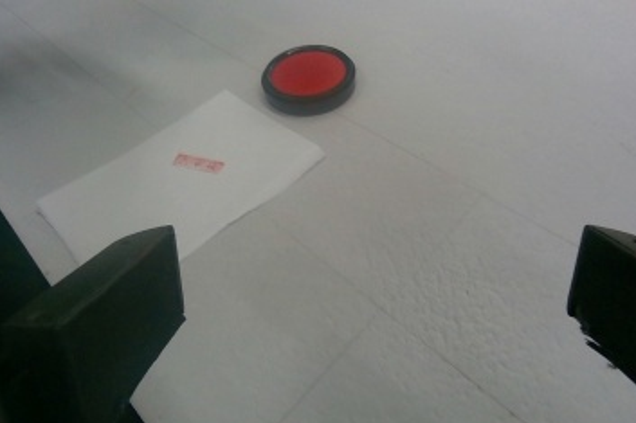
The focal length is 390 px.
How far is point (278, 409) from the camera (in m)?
0.167
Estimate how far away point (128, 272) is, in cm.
6.9
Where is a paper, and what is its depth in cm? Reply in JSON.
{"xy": [226, 157], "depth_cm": 25.8}
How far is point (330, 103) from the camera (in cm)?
27.5
